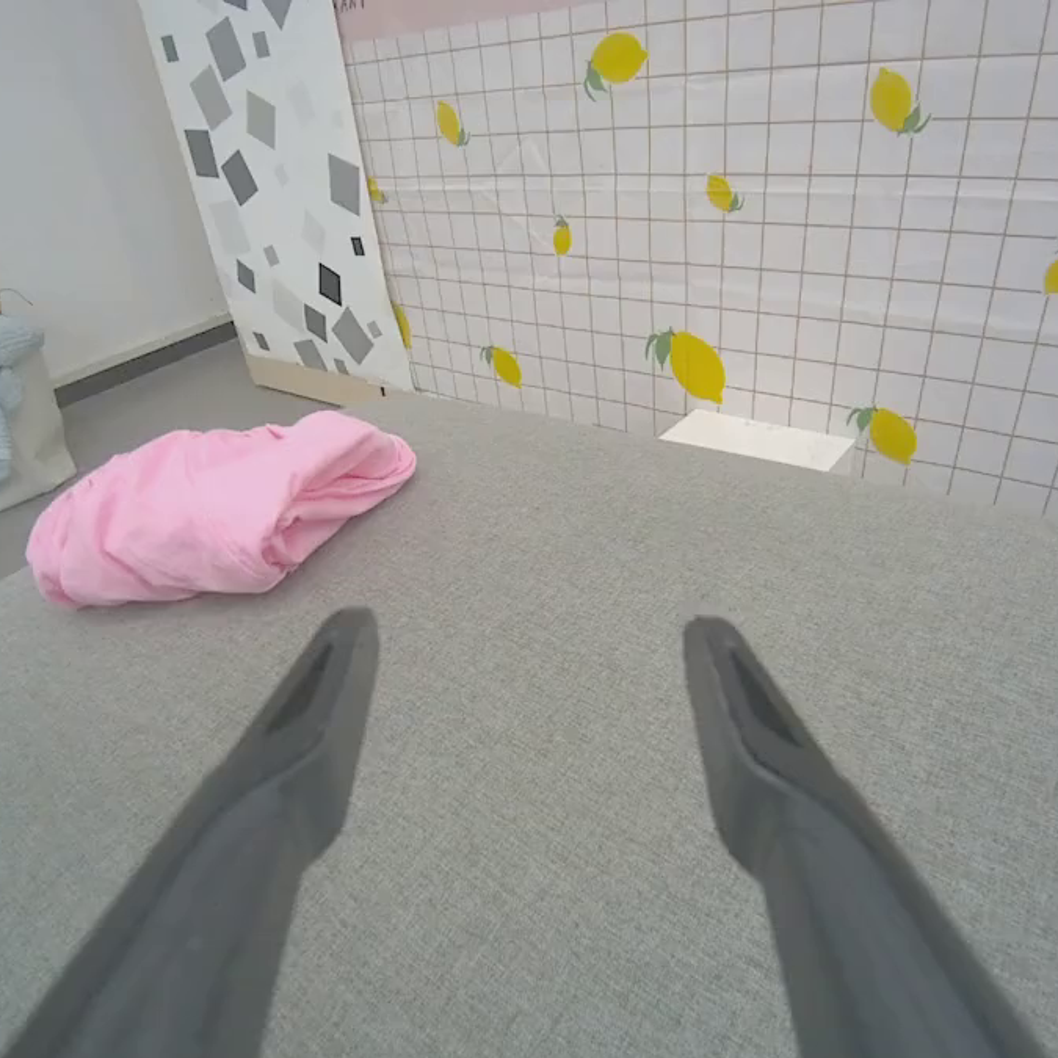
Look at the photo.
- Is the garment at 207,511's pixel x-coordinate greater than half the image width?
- No
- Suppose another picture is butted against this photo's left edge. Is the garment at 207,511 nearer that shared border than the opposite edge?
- Yes
